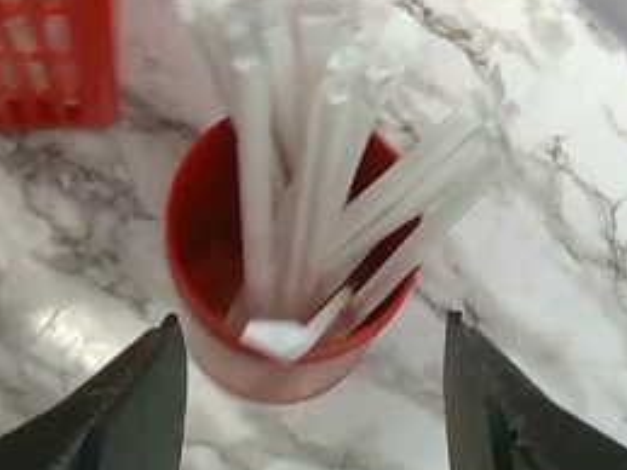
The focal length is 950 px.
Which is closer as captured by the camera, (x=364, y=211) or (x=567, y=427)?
(x=567, y=427)

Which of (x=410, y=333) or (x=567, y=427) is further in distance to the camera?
(x=410, y=333)

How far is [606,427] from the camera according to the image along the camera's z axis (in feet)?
1.711

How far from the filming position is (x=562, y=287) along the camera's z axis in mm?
545

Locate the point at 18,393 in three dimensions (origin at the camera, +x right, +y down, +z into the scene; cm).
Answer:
(-15.3, 8.2, 50.1)

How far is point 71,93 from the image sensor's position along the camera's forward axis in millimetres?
483

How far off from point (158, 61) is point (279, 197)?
20.3 centimetres

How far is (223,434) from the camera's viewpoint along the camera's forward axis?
0.503 m

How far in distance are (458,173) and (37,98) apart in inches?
9.40

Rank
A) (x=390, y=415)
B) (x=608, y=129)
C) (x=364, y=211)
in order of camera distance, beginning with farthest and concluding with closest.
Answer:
(x=608, y=129) > (x=390, y=415) > (x=364, y=211)

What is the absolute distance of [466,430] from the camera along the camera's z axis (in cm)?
12.4

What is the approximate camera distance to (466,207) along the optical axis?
34.1 cm

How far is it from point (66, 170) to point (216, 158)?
167 millimetres

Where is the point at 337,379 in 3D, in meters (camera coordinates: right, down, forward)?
(0.013, 0.075, 0.498)

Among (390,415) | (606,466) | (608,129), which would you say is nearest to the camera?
(606,466)

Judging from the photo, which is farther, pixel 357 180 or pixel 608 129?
pixel 608 129

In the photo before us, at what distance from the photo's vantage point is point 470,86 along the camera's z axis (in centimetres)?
57.9

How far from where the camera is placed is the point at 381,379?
1.704 feet

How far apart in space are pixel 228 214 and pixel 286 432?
0.132m

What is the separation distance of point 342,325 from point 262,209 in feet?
0.205

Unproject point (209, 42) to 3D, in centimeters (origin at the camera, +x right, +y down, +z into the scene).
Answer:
(-3.8, -7.1, 35.2)

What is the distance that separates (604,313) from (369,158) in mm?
218

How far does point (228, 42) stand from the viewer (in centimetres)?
33.7
